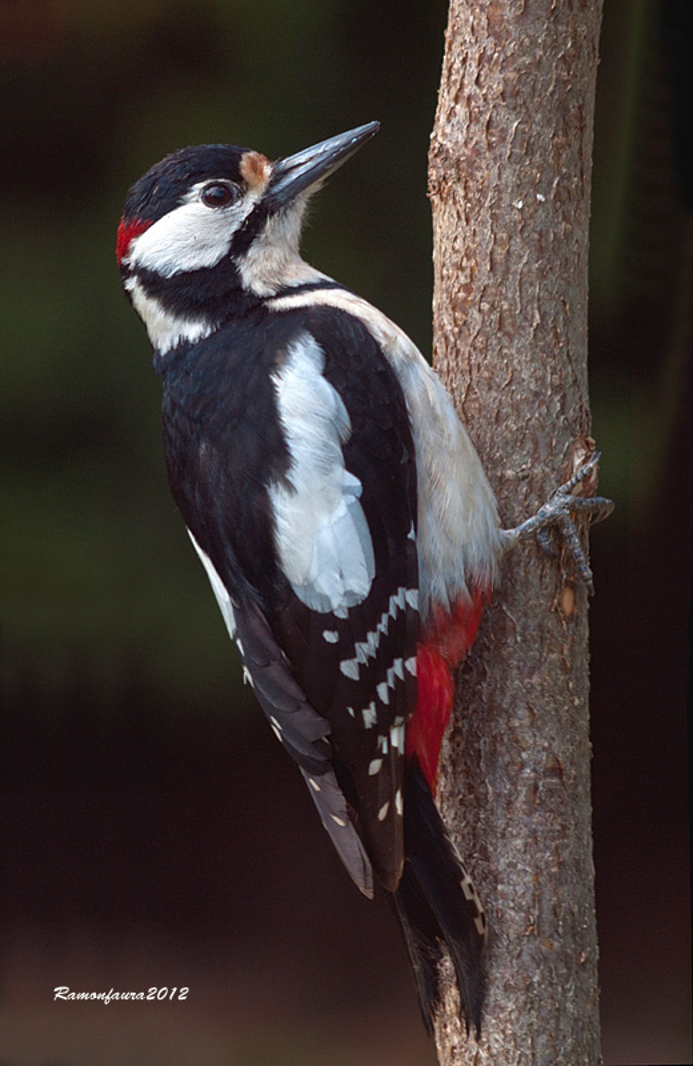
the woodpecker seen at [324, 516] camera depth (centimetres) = 37.3
